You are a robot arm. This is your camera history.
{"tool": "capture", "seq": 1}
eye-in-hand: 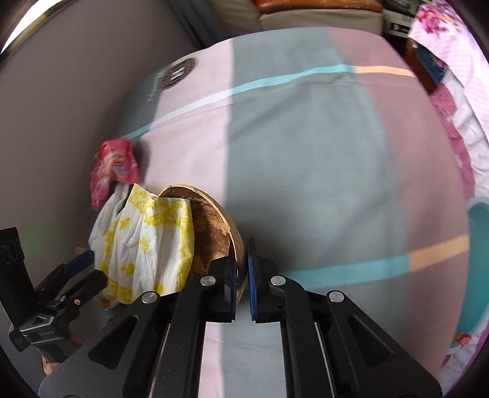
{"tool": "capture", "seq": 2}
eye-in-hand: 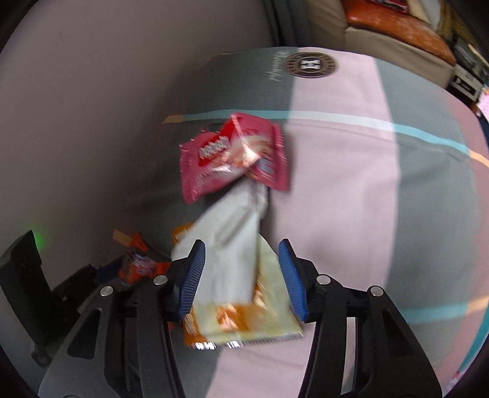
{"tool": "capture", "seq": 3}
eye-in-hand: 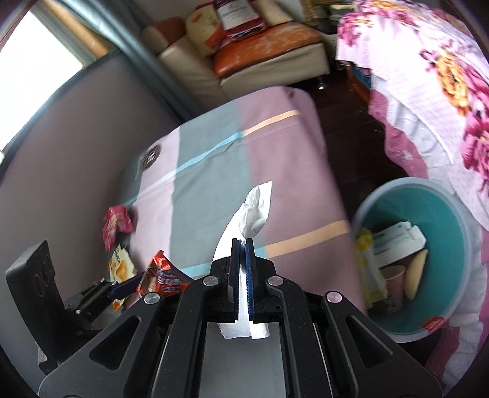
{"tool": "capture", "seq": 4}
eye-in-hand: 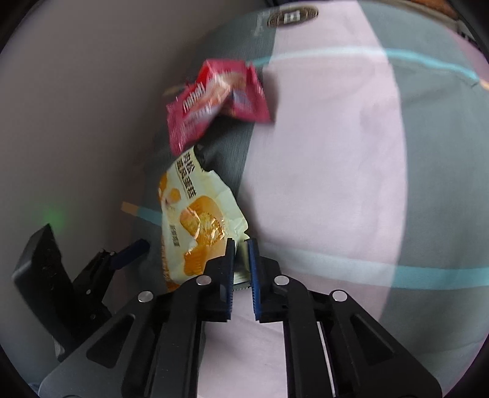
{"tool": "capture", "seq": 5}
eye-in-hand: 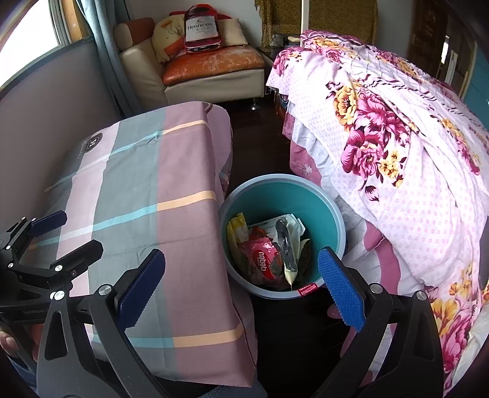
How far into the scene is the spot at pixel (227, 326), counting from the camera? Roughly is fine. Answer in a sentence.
It's about 19cm away.

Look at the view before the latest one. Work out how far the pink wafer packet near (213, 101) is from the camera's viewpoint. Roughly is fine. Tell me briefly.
Estimated at 15cm.

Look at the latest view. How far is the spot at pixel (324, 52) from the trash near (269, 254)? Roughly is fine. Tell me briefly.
Around 69cm.

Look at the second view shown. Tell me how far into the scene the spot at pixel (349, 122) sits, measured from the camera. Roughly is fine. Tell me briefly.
Depth: 18cm.

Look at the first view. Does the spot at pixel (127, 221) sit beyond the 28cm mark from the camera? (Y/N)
N

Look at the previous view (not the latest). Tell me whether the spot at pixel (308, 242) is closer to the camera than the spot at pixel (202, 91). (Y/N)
Y

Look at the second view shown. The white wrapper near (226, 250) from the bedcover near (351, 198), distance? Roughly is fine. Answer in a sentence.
That's roughly 13cm.

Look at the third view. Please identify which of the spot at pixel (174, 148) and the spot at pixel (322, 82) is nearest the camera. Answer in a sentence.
Pretty sure it's the spot at pixel (174, 148).

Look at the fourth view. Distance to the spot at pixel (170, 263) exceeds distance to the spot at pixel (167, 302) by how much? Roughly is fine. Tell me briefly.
Something like 8cm.

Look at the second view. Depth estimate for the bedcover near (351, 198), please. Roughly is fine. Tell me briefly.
Estimated at 16cm.

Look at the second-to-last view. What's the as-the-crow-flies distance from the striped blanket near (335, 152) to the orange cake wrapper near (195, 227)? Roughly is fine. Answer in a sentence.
The distance is about 12cm.

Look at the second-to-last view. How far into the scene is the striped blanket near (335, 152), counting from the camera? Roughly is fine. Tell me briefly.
Roughly 12cm from the viewpoint.

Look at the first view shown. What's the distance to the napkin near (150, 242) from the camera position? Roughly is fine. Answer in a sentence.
It's about 13cm away.

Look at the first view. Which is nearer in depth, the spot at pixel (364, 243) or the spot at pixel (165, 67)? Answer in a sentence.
I'd say the spot at pixel (364, 243).

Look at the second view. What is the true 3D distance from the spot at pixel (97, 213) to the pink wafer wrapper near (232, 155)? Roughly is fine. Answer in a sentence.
I'd say 27cm.

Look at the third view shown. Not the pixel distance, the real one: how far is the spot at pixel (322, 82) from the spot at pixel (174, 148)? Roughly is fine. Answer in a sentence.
The distance is about 110cm.

